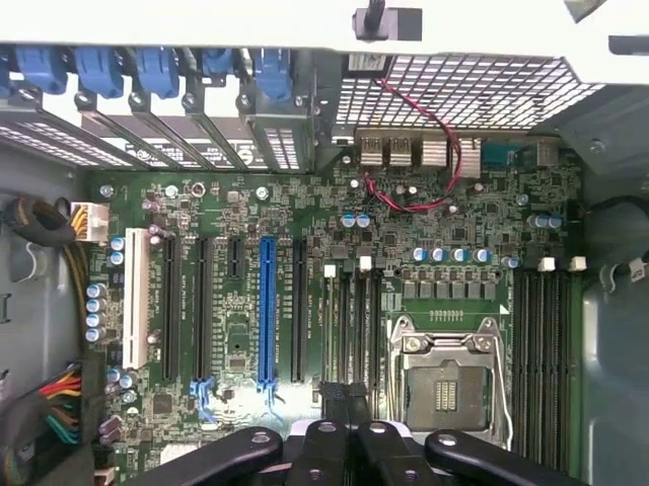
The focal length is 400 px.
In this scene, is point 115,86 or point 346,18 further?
point 115,86

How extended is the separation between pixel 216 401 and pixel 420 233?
0.567 feet

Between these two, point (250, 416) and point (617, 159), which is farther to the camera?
point (250, 416)

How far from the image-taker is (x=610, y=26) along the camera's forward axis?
13.1 centimetres

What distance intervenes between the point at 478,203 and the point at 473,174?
0.036 m

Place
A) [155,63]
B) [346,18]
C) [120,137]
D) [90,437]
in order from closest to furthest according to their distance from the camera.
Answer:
1. [346,18]
2. [155,63]
3. [120,137]
4. [90,437]

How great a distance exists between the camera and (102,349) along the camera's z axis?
0.257 meters

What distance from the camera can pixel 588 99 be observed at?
0.181m

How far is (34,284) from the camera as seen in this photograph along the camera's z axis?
0.724ft

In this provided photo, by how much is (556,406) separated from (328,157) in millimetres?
225

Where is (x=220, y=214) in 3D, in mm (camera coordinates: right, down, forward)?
(-67, -22, 261)

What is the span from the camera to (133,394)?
10.09 inches

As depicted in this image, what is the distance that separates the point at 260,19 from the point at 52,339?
8.76 inches

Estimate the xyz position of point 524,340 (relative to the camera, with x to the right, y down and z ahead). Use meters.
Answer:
(0.133, 0.062, 0.263)

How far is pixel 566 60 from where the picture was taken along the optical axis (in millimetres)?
116

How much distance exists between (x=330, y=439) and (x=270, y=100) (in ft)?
0.389

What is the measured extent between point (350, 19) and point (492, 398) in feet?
0.799

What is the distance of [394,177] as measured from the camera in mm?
263

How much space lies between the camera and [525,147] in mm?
252

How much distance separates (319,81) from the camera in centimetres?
16.6

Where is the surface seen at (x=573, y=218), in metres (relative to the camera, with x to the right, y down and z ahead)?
(0.168, -0.020, 0.267)

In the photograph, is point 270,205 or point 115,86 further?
point 270,205

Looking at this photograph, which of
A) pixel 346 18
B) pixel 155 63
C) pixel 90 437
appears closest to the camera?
pixel 346 18
